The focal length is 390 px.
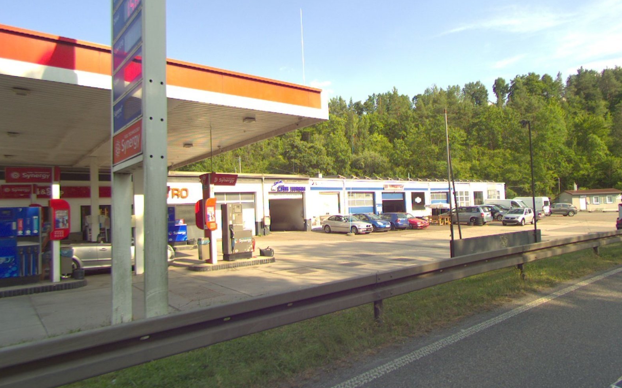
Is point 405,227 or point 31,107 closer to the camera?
point 31,107

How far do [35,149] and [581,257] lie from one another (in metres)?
20.0

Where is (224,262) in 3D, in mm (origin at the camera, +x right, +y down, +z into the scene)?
(-2951, 2249, 13471)

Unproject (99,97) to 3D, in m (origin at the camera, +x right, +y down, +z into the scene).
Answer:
(-5.41, -2.36, 9.96)

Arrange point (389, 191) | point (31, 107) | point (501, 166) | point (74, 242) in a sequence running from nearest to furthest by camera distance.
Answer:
point (31, 107) < point (74, 242) < point (389, 191) < point (501, 166)

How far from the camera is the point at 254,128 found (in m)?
15.0

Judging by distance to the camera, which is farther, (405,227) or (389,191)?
(389,191)

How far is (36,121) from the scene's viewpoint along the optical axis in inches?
478

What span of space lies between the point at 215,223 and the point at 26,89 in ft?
21.0

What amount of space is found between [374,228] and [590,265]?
2223 cm

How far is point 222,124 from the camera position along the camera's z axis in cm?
1380

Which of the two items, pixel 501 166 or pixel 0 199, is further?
pixel 501 166

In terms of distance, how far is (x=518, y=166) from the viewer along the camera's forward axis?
78613 mm

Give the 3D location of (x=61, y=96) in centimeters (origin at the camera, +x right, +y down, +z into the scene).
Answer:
(-627, -237, 983)

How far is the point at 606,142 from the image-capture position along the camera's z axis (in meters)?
77.3

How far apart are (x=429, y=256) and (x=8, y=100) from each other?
46.3ft

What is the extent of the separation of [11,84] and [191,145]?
8432 millimetres

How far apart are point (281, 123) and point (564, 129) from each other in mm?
83511

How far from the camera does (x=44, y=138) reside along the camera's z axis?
578 inches

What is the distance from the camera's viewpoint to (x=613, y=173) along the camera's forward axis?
76972mm

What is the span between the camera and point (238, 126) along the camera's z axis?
14.4 m

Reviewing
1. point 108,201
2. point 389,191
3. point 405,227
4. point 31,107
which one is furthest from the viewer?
point 389,191

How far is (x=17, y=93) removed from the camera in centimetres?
915
